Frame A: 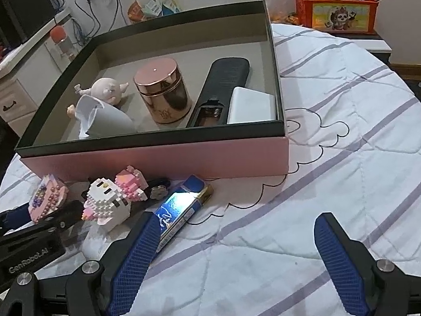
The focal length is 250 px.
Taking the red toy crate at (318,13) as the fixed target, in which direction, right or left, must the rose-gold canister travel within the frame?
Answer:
Right.
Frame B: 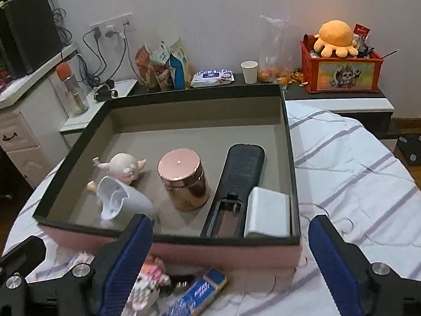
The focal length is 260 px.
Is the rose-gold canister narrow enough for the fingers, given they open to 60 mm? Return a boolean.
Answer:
True
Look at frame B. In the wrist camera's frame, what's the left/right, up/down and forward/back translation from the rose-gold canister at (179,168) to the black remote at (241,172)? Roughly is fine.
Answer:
Right 60 mm, down 6 mm and forward 36 mm.
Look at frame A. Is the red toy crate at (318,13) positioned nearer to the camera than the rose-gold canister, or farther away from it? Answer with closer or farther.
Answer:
Farther.
